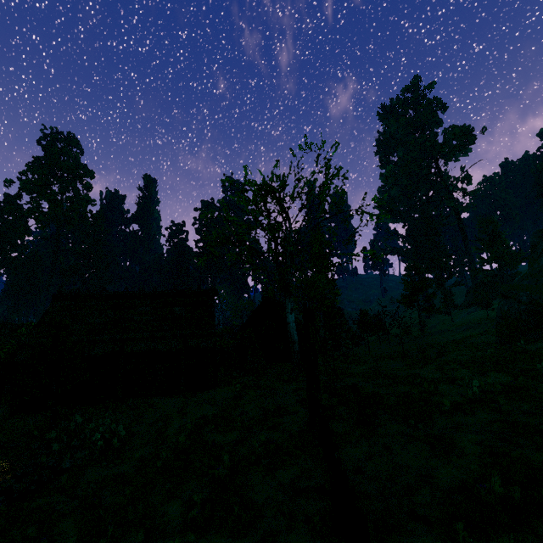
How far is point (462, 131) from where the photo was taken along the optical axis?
58.8 metres

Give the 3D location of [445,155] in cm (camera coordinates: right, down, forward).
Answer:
(4206, -2794, 6550)

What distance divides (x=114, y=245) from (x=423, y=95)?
93.3 metres

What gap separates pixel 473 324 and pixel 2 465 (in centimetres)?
4780

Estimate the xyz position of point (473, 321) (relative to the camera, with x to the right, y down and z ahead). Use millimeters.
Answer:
(28876, 7113, 38906)

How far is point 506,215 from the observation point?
77312 mm

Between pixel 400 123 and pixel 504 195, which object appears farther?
pixel 504 195

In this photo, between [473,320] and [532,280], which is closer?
[532,280]

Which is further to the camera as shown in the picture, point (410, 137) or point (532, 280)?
point (410, 137)

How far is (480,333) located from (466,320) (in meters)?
12.6

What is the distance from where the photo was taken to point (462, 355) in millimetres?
20844

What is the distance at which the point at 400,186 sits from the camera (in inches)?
2916

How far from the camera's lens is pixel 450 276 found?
61.6m

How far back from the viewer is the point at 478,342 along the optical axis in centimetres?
2623

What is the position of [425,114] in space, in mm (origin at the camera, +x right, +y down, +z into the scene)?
(39278, -39927, 69250)

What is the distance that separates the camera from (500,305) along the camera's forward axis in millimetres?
24328

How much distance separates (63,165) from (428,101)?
3636 inches

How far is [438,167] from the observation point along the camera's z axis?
6788 cm

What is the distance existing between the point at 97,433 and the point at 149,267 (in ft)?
233

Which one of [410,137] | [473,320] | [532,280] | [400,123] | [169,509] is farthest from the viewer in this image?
[410,137]

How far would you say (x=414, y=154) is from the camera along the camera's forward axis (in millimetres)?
64000

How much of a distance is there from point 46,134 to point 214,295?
70.8 m

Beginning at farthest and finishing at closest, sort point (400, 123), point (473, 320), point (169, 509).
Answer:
point (400, 123), point (473, 320), point (169, 509)
